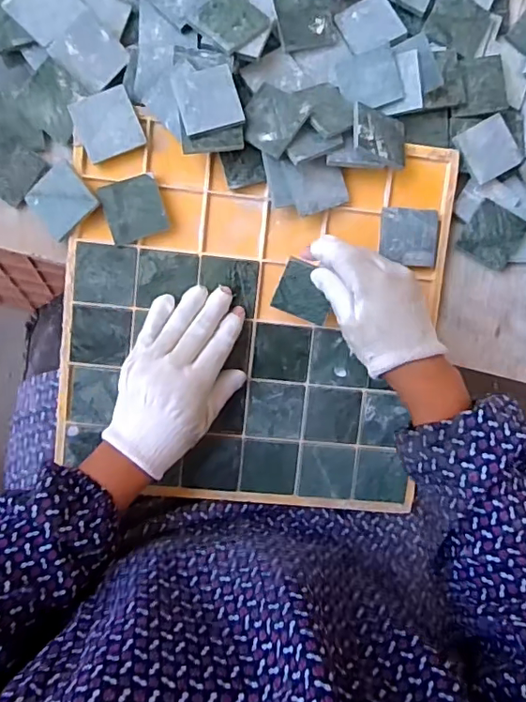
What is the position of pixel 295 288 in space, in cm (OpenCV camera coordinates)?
(2.7, -5.1, 43.7)

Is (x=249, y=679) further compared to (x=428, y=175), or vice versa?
(x=428, y=175)

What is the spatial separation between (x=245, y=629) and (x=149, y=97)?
40.6 centimetres

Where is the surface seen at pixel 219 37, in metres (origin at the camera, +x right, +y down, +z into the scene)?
(-0.035, -0.255, 0.434)

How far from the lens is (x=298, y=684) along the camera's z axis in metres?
0.266

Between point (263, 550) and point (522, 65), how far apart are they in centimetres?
47.5

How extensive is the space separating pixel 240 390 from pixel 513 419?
0.221 m

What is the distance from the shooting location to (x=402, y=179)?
0.463m

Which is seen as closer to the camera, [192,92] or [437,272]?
[192,92]

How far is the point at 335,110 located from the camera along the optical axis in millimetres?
440

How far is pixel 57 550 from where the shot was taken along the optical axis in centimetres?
37.7

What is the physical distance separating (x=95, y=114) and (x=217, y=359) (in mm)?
225

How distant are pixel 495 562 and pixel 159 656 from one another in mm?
226

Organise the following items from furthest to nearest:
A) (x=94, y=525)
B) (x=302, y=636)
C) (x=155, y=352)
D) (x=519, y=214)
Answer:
(x=519, y=214) > (x=155, y=352) > (x=94, y=525) > (x=302, y=636)

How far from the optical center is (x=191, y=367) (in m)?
0.429

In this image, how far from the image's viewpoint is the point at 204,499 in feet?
1.584

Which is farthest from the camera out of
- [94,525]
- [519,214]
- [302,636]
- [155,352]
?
[519,214]

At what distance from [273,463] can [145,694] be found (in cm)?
23.7

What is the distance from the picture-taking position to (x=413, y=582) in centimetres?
49.1

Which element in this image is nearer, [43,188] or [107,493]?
[107,493]

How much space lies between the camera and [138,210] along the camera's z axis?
0.450 m

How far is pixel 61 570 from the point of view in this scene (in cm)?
37.8

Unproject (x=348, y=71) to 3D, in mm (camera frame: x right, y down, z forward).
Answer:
(73, -239, 456)
